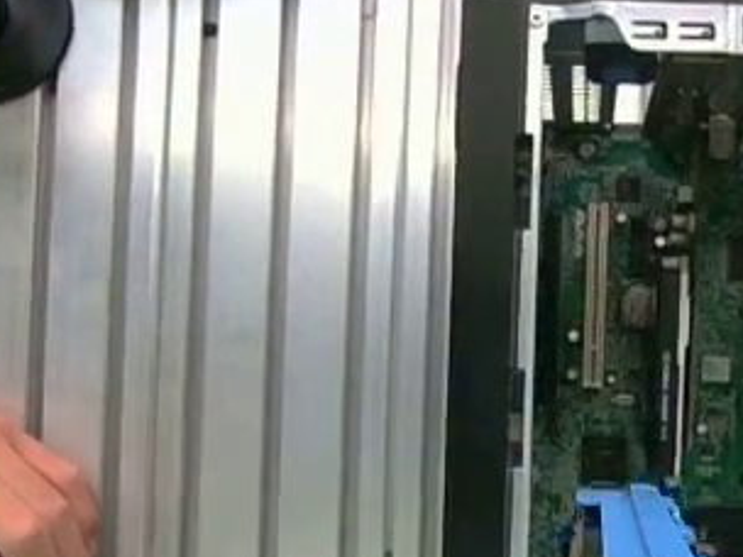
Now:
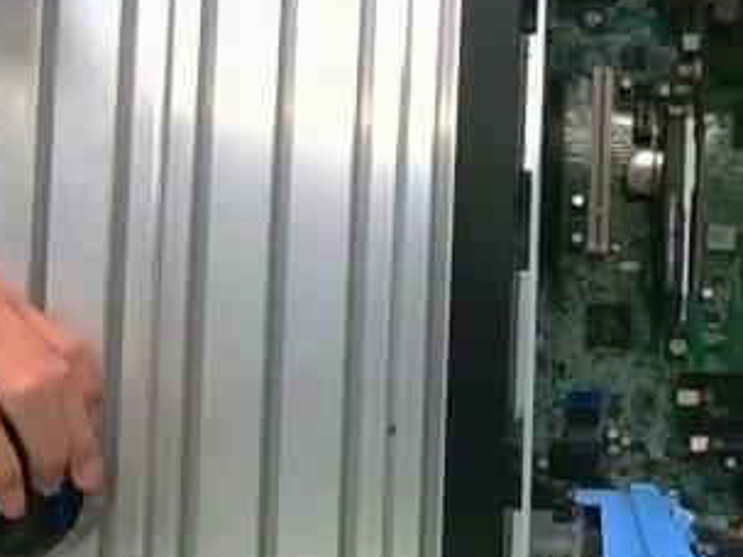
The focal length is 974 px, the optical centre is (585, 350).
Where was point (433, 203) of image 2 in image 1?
[430, 321]
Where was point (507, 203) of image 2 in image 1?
[499, 404]
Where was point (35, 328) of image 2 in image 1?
[32, 463]
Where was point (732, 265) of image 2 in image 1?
[727, 397]
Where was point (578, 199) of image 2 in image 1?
[573, 334]
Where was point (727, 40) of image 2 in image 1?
[722, 172]
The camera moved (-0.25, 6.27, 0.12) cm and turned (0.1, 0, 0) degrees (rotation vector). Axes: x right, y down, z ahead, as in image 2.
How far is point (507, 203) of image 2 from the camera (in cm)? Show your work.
Same point in image 1: (499, 404)
Lens distortion: small
With the camera's turn undone = (499, 404) rotated by (-0.1, 0, 0) degrees = (499, 406)
Parallax in y = 406 - 203 = 203 px
Pixels from centre = 406 - 350 = 56 px
Depth = (focal length · move down - pixels from centre · move ahead) / parallax = (974 · 6.27 - 56 · 0.12) / 203 = (6106.98 - 6.72) / 203 = 6100.26 / 203 = 30.1 cm
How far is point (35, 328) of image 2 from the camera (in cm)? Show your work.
Same point in image 1: (32, 463)
Lens distortion: small
With the camera's turn undone = (32, 463) rotated by (-0.1, 0, 0) degrees = (32, 465)
Parallax in y = 465 - 328 = 137 px
Pixels from centre = 465 - 350 = 115 px
Depth = (focal length · move down - pixels from centre · move ahead) / parallax = (974 · 6.27 - 115 · 0.12) / 137 = (6106.98 - 13.8) / 137 = 6093.18 / 137 = 44.5 cm
